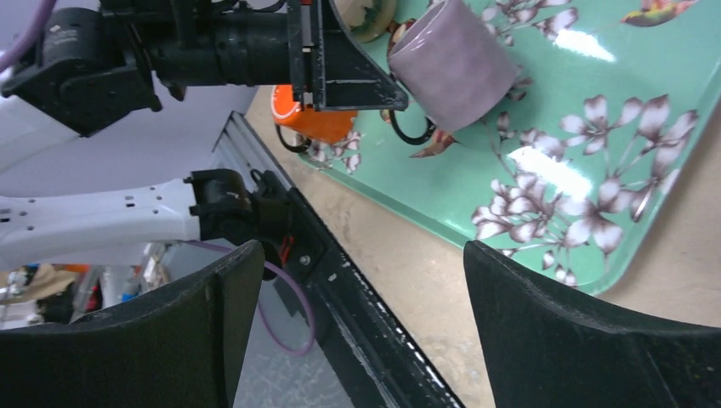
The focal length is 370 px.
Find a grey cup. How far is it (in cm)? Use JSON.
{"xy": [451, 64], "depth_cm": 30.4}
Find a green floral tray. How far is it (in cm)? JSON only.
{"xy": [547, 182], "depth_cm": 32.8}
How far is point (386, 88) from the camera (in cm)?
32.3
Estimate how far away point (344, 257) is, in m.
0.480
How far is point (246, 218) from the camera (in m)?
0.464
